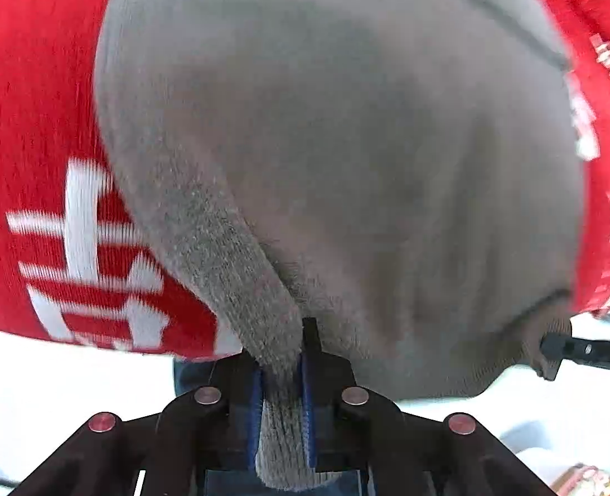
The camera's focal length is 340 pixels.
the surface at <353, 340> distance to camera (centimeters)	14.2
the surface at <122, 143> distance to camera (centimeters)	10.4
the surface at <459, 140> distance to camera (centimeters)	15.9
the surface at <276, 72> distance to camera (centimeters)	12.8
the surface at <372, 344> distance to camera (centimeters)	14.9
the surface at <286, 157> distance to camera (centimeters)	13.2
